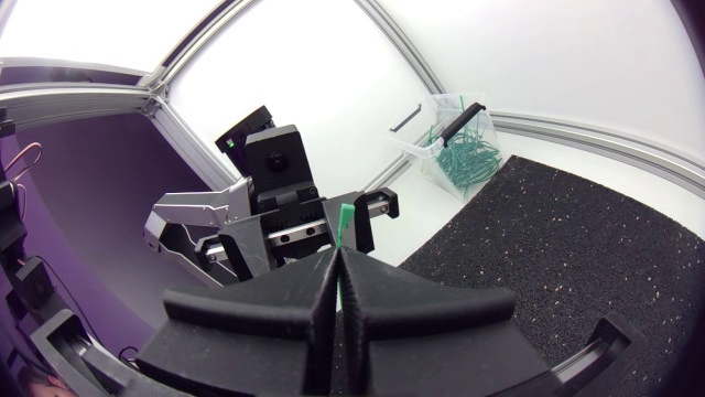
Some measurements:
Relative to the camera, the point at 290,51 sits at a depth of 68.4 cm.
The real-world distance between the point at 437,17 and the point at 141,208 is approximately 183.4 cm.
Along the camera's viewing axis, the point at 141,208 is 125.7 cm out.
The estimated distance from the point at 501,130 to the point at 328,152 is 53.1 cm.
Measured in 3D, the distance from the point at 290,51 to the point at 387,53 is 31.2 cm.
In this photo, of the point at 501,130 and the point at 328,152, the more distant one is the point at 328,152.
Seen from the camera, the point at 327,210 lies at a depth of 16.1 cm.
The point at 387,53 sits deeper in the scene than the point at 437,17, by 23.6 cm.
